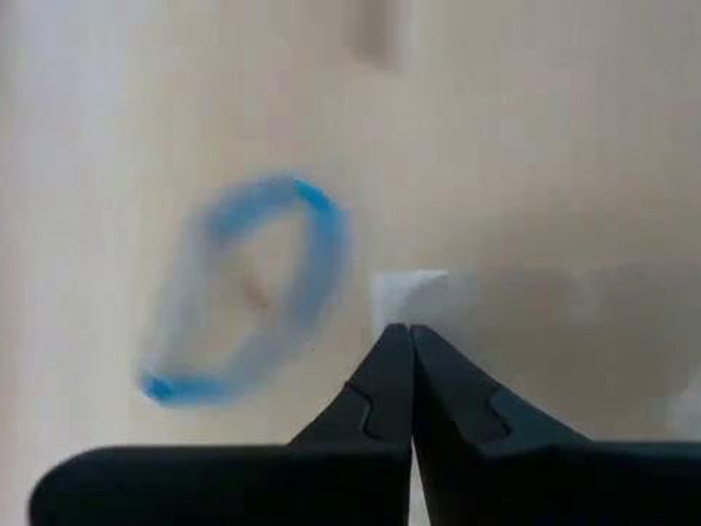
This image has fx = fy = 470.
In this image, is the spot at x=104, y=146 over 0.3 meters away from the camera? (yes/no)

No

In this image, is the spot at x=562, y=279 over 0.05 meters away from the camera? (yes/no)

Yes

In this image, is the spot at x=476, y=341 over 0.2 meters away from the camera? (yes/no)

No

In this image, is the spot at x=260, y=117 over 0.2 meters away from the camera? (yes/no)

No

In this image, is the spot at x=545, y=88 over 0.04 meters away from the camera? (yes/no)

Yes

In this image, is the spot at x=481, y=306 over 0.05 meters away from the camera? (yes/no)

Yes

